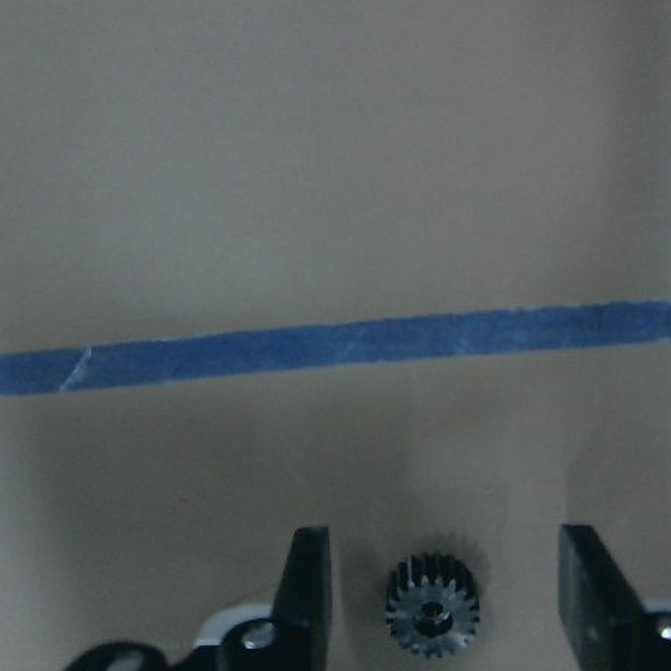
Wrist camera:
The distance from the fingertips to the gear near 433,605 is 0.5 in.
